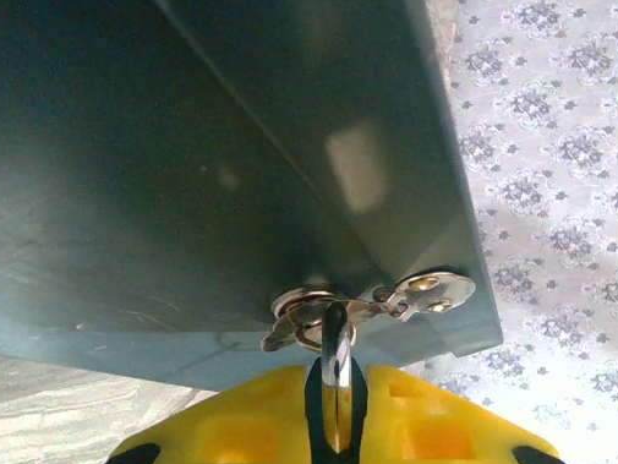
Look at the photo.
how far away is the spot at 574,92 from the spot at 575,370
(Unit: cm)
Approximately 35.8 cm.

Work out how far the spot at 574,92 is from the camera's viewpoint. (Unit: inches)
Approximately 23.3 in.

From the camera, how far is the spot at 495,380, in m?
Approximately 0.656 m.

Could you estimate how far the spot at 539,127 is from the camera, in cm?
Approximately 61.3 cm.

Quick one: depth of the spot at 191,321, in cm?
Approximately 9.0 cm.

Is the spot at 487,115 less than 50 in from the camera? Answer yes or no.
Yes.

